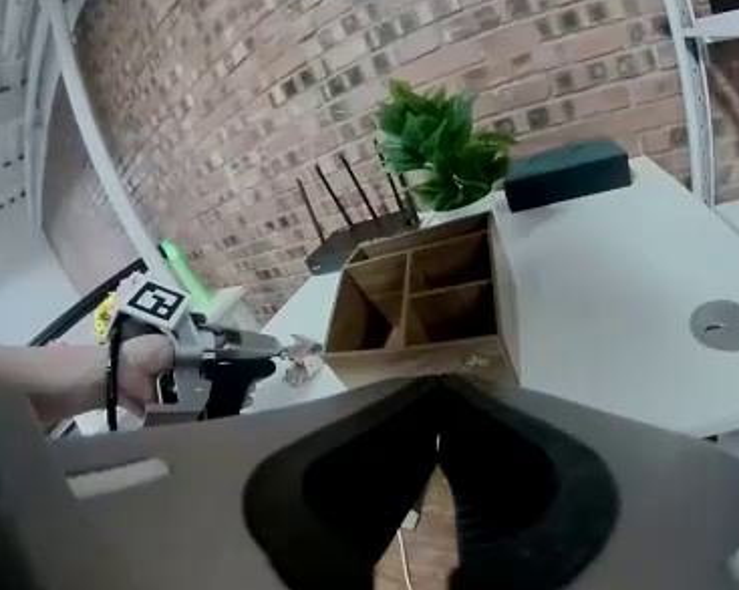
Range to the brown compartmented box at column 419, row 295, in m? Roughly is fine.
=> Around 0.30 metres.
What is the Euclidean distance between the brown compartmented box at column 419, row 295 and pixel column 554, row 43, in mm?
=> About 577 millimetres, straight-line.
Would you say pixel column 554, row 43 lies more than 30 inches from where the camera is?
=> Nope
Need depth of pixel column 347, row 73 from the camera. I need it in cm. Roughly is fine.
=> 63 centimetres from the camera.
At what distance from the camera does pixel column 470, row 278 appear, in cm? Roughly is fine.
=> It's 33 centimetres away.
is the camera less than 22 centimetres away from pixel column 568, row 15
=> Nope
